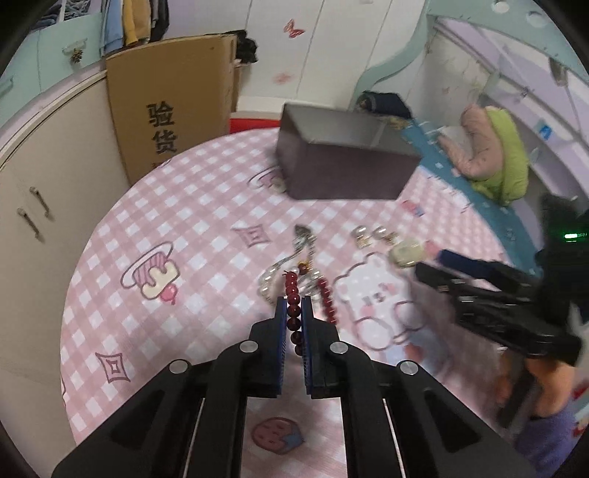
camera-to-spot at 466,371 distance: 14.5 cm
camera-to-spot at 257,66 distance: 106.4 cm
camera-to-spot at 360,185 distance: 22.7 cm
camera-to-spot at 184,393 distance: 5.0 cm
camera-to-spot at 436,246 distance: 23.1 cm
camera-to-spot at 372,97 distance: 112.3 cm
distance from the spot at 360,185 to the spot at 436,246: 11.7 cm
